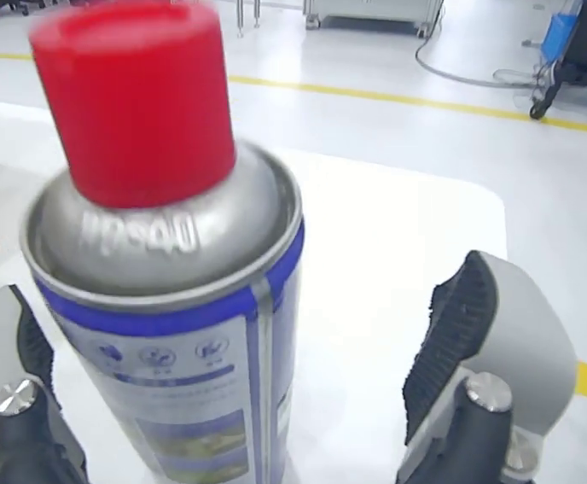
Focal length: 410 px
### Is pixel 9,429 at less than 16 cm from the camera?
Yes.

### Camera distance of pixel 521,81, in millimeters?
Around 2354 mm.

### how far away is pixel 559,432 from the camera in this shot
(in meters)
Its depth is about 0.817 m.

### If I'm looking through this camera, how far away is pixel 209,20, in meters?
It's about 0.067 m away.

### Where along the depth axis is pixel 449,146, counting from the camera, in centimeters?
About 175.6 cm.

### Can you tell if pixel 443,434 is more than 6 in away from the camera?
No.

